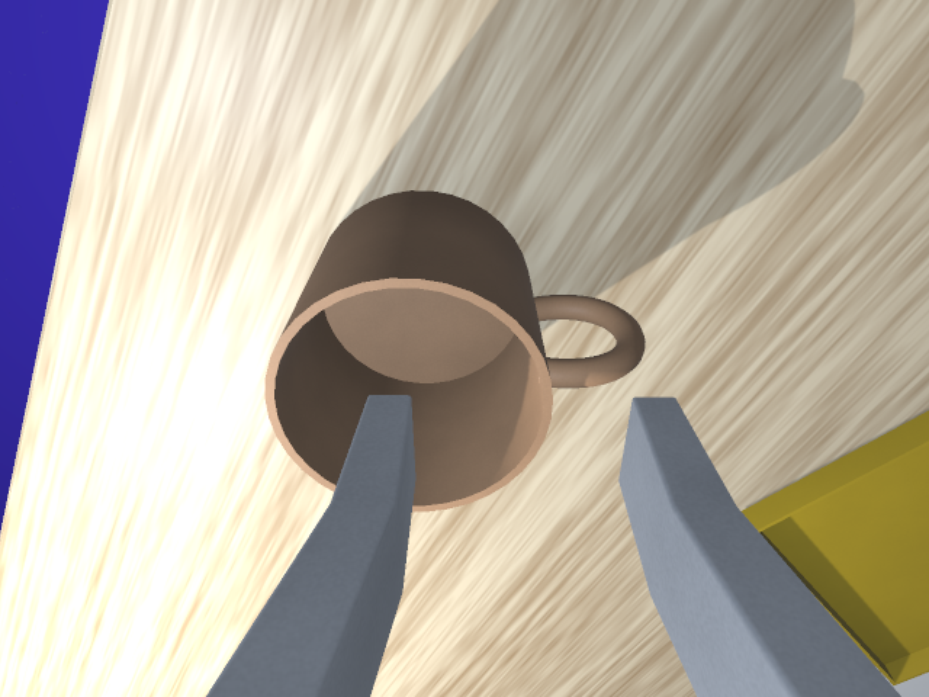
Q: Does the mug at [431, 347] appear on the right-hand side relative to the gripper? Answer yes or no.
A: no
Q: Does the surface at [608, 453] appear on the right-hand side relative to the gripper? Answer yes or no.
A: yes
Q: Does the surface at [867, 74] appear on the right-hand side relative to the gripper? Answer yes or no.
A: yes
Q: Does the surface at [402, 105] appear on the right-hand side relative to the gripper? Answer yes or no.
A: no
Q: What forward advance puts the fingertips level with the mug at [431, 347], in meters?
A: Close to 0.135 m.
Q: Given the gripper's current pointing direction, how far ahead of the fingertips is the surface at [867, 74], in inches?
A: Looks like 5.6 in.
